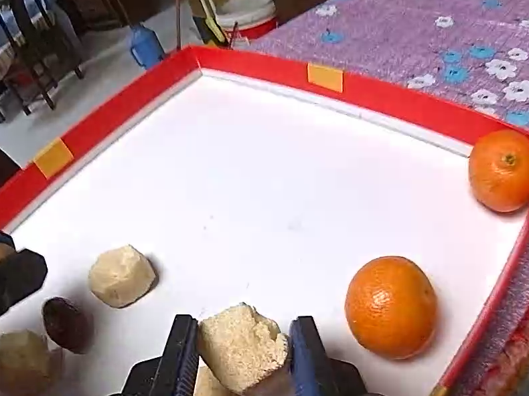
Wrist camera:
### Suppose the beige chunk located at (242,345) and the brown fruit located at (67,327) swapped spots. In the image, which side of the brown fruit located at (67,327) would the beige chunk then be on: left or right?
Left.

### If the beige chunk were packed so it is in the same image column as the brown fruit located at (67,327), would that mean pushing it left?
Yes.

